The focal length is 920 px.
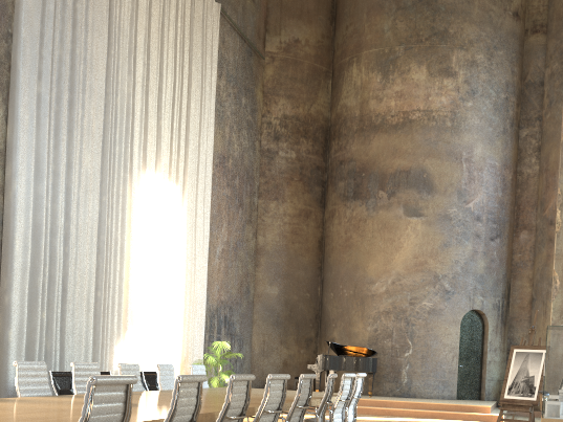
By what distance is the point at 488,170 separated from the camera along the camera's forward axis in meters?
23.5

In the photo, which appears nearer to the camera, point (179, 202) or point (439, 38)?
point (179, 202)

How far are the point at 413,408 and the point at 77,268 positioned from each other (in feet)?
29.4

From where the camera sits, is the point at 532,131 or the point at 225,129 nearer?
the point at 225,129

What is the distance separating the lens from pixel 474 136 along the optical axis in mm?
23405

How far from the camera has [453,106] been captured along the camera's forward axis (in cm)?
2338

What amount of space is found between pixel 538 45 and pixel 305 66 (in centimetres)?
603

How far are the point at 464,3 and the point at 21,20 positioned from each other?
13414 mm

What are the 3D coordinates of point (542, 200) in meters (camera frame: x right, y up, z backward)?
(6.65, 0.26, -23.81)

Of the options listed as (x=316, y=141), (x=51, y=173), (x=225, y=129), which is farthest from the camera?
(x=316, y=141)

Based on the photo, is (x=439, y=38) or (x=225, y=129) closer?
(x=225, y=129)

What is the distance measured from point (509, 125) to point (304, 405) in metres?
17.7

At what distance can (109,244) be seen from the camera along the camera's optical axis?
1551 centimetres

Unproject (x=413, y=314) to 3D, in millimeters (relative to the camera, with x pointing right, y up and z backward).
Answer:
(3254, -2522, -22597)

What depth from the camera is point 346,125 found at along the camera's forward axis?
24583 mm

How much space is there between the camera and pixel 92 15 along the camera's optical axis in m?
15.3

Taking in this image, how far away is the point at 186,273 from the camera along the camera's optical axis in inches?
746

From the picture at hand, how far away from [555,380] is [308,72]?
3239 centimetres

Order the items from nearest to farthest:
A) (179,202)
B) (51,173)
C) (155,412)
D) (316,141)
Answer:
(155,412) < (51,173) < (179,202) < (316,141)

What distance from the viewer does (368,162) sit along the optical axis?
935 inches

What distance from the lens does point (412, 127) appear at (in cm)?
2338

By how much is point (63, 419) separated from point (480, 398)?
1953 cm

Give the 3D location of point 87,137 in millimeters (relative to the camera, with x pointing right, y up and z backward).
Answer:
(-3025, 1103, -15011)
